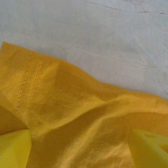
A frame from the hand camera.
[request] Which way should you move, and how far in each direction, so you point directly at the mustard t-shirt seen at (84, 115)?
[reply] Right: 0.3 cm and up: 0.8 cm.
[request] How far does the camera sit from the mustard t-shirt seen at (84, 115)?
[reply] 10.0 cm.
